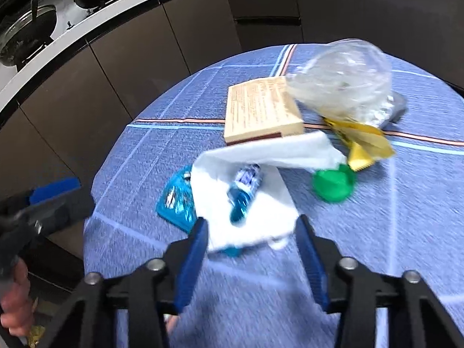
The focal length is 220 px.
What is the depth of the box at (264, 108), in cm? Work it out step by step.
Real size ≈ 7.4 cm
Edges: (225, 114), (296, 104)
Apparent size = √((296 - 225)² + (114 - 104)²) = 72 px
Depth = focal length · real size / apparent size = 220 · 7.4 / 72 = 22.6 cm
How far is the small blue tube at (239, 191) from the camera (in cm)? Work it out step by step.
Real size ≈ 2.0 cm
Edges: (229, 187), (253, 198)
Apparent size = √((253 - 229)² + (198 - 187)²) = 26 px
Depth = focal length · real size / apparent size = 220 · 2.0 / 26 = 16.9 cm
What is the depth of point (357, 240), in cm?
15.3
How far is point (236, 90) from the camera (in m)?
0.26
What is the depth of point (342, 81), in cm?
15.7
